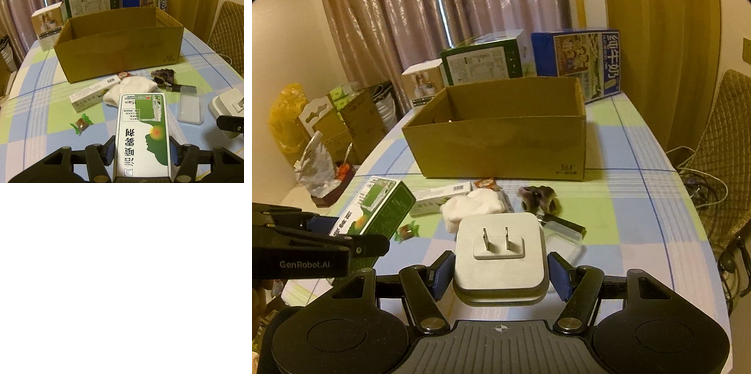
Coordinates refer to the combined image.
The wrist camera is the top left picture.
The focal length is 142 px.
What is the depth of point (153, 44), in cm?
35.3
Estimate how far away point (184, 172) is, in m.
0.066
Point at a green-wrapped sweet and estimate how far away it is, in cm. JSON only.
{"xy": [81, 123], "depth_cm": 28.0}
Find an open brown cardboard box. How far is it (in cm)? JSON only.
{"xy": [119, 46], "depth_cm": 33.0}
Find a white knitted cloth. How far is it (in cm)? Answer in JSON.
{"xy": [135, 87], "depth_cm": 29.6}
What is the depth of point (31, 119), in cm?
29.4
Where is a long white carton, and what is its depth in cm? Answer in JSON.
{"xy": [93, 96], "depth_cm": 30.9}
